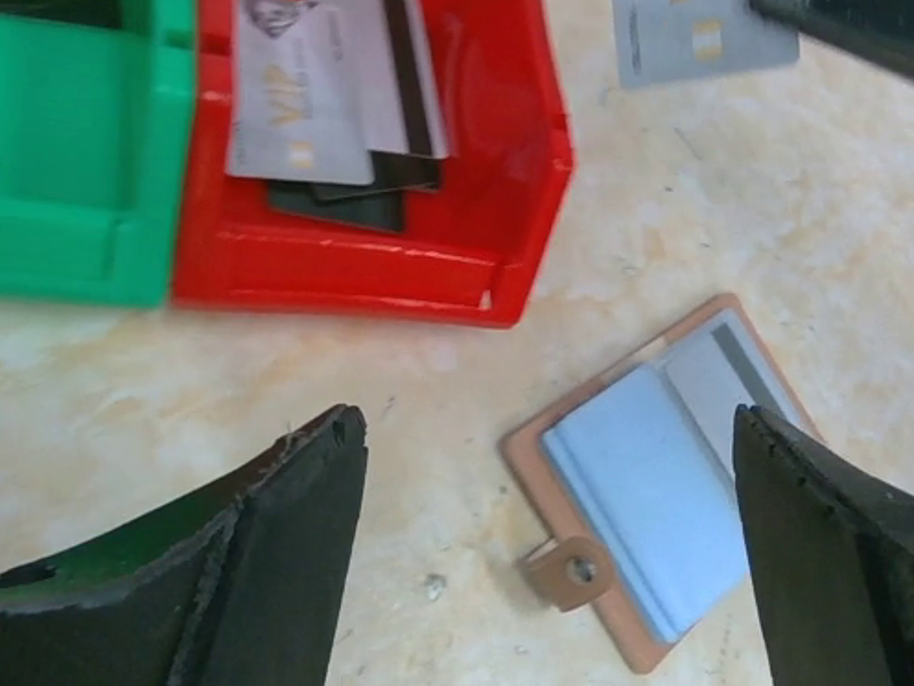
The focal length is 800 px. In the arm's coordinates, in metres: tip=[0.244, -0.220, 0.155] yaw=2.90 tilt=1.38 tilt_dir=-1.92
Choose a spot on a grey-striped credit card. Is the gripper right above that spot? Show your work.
Grey-striped credit card: at (386, 19)
Where the gripper would land: (335, 558)
Gap right in the image: about -0.011 m, after correcting for the viewing angle (in raw pixels, the point is right of the landing spot)
Gap up in the image: about 0.224 m
Image right, in the arm's axes = (cos(yaw), sin(yaw)) = (cos(2.90), sin(2.90)) = (-0.971, 0.239)
Image up, in the arm's axes = (-sin(yaw), cos(yaw)) = (-0.239, -0.971)
Move = gap right * image right + gap up * image up = -0.011 * (-0.971, 0.239) + 0.224 * (-0.239, -0.971) = (-0.043, -0.220) m
Target = tip + move = (0.244, -0.220) + (-0.043, -0.220) = (0.201, -0.440) m
Distance to move = sqrt((-0.043)^2 + (-0.220)^2) = 0.224 m
Lined up (within 0.02 m)? 0.224 >= 0.02, so no
